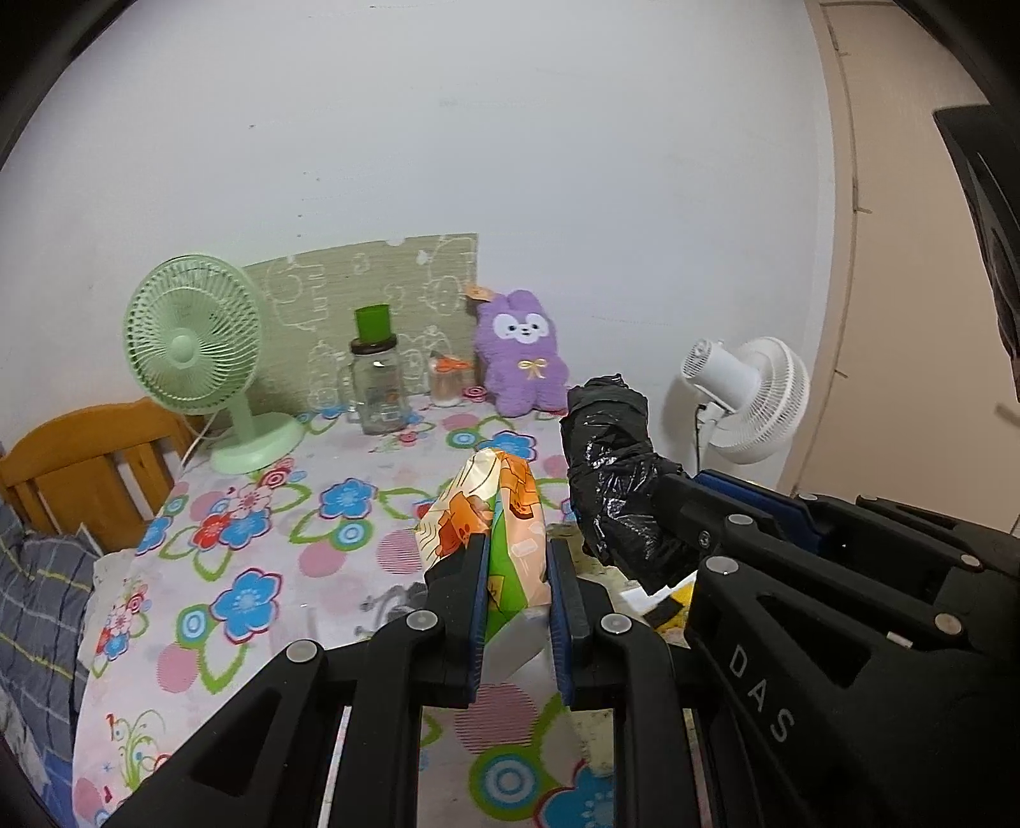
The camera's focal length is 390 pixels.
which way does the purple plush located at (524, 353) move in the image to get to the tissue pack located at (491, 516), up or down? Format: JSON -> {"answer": "down"}
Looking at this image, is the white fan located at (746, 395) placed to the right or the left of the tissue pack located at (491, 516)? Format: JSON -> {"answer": "right"}
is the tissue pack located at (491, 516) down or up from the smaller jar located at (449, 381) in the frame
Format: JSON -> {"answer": "down"}
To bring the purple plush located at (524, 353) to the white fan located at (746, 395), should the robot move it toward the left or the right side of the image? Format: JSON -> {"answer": "right"}
